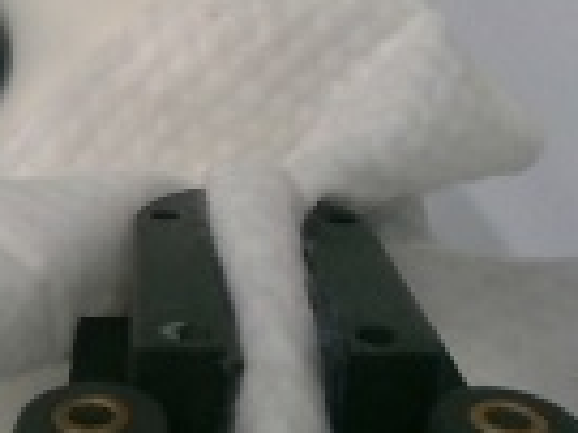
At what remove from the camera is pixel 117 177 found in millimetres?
110

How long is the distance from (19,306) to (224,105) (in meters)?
0.034

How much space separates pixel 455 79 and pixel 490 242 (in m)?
0.086

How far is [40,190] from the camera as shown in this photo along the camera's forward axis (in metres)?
0.103

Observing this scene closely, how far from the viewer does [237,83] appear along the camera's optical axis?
11.0 cm

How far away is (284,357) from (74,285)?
3.0 centimetres

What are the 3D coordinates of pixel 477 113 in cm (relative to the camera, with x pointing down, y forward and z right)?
(-1.3, 11.9, 2.3)

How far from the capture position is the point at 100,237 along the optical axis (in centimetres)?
10.2

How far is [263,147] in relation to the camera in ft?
0.372

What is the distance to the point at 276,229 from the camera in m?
0.095

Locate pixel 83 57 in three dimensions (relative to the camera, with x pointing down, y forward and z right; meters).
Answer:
(-0.019, 0.111, -0.025)

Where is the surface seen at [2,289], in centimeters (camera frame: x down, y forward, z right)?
(0.8, 9.6, -3.1)

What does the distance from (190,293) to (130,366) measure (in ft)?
0.034

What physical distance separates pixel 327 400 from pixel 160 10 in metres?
0.052

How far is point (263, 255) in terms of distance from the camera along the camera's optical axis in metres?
0.091

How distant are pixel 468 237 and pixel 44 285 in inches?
4.62

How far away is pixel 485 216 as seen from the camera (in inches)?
7.87

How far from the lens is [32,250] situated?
9.7cm
